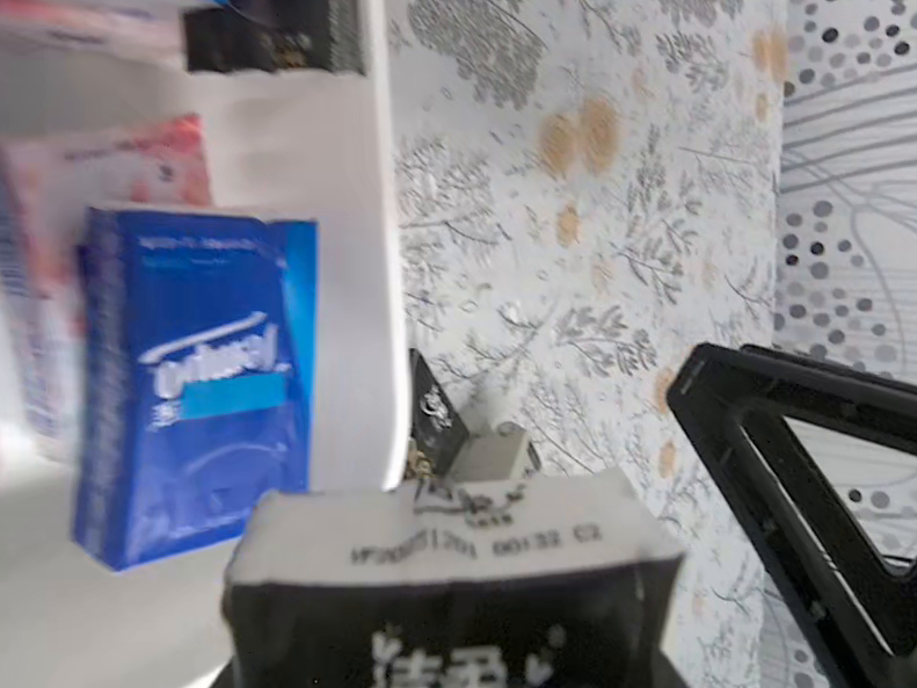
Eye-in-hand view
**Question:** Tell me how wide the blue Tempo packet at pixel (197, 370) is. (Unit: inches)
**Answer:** 2.1

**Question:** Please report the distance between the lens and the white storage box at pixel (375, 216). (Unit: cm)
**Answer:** 22.5

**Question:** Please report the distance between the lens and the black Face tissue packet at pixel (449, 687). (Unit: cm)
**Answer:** 6.8

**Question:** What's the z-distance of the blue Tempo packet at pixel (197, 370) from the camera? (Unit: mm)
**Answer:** 178

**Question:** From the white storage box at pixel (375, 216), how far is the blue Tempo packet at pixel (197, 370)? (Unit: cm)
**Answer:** 6.9

